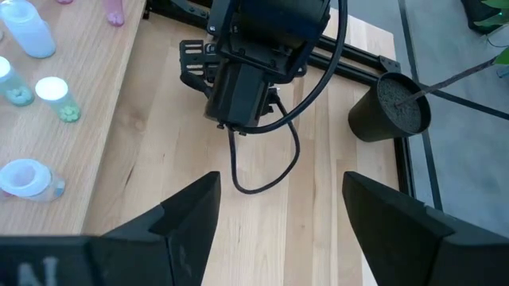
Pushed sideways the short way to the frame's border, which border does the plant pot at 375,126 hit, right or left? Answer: right
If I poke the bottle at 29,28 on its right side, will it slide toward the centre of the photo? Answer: no
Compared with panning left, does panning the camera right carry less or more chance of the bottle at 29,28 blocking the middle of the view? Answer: less
